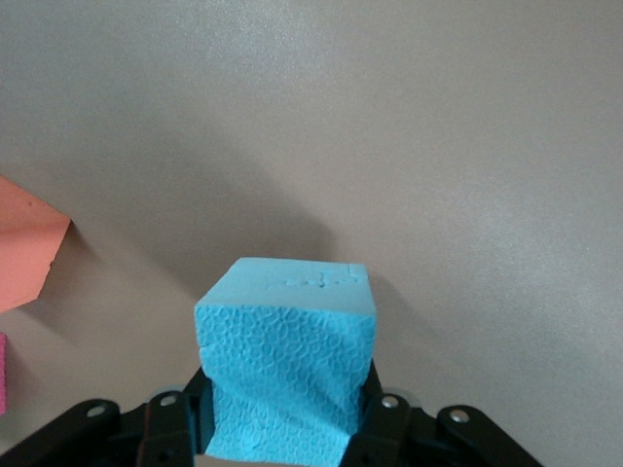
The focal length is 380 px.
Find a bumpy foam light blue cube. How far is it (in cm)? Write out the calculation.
Position in the image: (286, 326)
Edges: (199, 355), (369, 367)
Size in pixels = √((369 − 199)² + (367 − 355)²) = 170 px
True size ≈ 5.6 cm
Depth = focal length × true size / size in pixels = 380 × 5.6 / 170 = 12.5 cm
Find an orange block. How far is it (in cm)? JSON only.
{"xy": [33, 229], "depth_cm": 19.3}
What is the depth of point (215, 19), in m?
0.187
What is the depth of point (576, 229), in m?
0.194
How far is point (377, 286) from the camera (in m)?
0.211
